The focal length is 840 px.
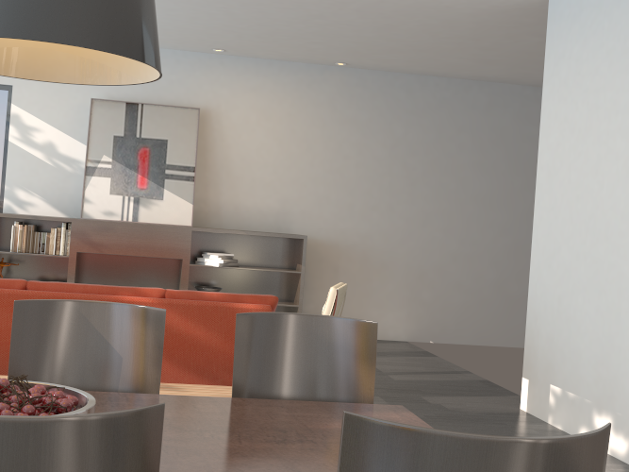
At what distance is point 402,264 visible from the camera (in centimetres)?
996

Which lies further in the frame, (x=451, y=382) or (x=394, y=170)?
(x=394, y=170)

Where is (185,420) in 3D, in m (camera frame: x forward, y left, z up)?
(2.28, 0.35, -0.50)

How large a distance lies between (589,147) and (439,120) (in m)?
4.30

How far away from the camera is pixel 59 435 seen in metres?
1.18

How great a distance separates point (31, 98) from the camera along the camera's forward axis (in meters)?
9.03

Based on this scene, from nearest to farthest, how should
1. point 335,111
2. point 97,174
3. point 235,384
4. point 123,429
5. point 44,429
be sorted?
point 44,429
point 123,429
point 235,384
point 97,174
point 335,111

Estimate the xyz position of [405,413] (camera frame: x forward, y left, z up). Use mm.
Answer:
(2634, -281, -547)

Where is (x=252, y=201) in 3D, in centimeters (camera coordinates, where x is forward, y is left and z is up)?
(957, 72, 40)

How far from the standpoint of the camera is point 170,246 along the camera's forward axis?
872cm

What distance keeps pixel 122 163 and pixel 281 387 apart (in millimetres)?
6633

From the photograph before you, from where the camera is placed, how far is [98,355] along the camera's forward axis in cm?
270

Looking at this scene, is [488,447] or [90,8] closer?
[488,447]

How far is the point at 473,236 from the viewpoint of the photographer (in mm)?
10137

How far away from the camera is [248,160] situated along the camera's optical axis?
9.55 metres

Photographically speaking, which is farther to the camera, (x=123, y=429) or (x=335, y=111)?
(x=335, y=111)

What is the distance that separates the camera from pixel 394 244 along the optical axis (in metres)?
9.94

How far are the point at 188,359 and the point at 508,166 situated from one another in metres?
6.47

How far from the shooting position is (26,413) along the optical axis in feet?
6.02

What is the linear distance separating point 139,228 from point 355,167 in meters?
2.69

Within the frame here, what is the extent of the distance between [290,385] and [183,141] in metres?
6.70

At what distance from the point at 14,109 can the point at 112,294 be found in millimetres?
5190

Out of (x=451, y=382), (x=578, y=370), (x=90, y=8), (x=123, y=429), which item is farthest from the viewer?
(x=451, y=382)
